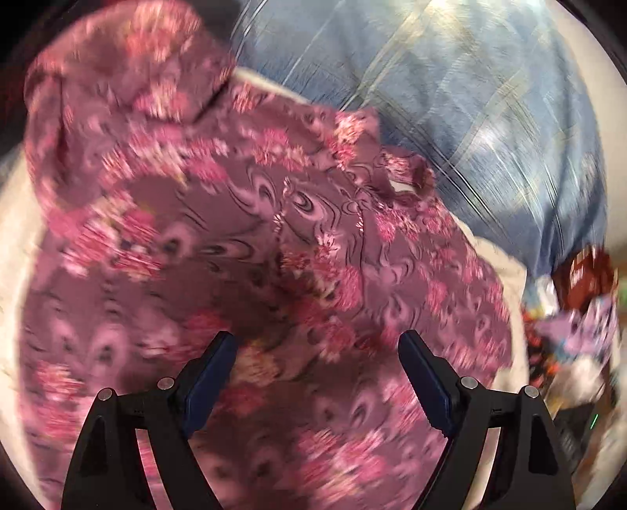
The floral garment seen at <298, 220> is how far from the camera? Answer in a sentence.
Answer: The distance between the camera and the floral garment seen at <298, 220> comes out to 18.7 cm.
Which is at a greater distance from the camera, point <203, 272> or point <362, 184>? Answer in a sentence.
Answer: Comparing point <203, 272> with point <362, 184>, the object at greater depth is point <362, 184>.
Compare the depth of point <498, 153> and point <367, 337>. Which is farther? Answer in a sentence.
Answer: In this photo, of point <498, 153> and point <367, 337>, the more distant one is point <498, 153>.
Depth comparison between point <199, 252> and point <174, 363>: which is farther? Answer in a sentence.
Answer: For point <199, 252> versus point <174, 363>, the deeper object is point <199, 252>.
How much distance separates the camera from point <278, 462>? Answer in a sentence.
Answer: In camera coordinates, point <278, 462> has a depth of 10.8 cm.
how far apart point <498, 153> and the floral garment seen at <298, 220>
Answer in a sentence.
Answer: The straight-line distance between point <498, 153> and the floral garment seen at <298, 220> is 36.2 cm.
